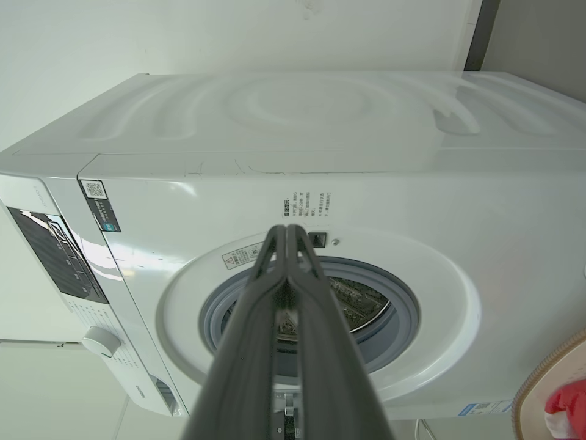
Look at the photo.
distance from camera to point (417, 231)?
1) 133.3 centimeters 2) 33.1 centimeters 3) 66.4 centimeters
2) 33.1 centimeters
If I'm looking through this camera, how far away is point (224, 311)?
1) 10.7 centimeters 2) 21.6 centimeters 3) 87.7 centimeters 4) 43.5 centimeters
4) 43.5 centimeters
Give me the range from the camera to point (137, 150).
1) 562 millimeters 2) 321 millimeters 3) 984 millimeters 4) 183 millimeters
2) 321 millimeters
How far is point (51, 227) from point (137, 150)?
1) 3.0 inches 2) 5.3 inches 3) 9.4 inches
2) 5.3 inches
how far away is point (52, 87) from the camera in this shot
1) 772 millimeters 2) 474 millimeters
1) 772 millimeters
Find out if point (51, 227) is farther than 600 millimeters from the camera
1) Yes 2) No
2) No
